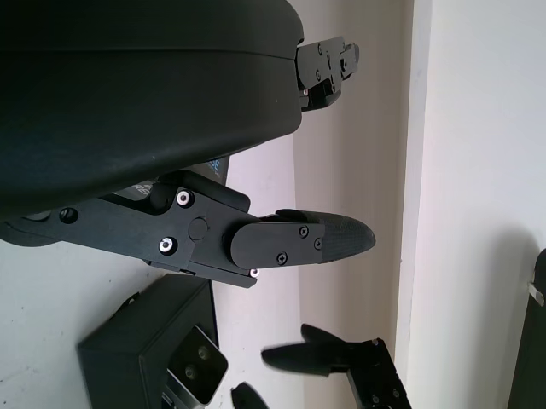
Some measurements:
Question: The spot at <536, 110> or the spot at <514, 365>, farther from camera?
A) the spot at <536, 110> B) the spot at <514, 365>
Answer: B) the spot at <514, 365>

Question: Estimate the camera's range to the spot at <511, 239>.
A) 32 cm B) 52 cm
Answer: B) 52 cm

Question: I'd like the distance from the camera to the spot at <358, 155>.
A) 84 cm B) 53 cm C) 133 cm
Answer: B) 53 cm

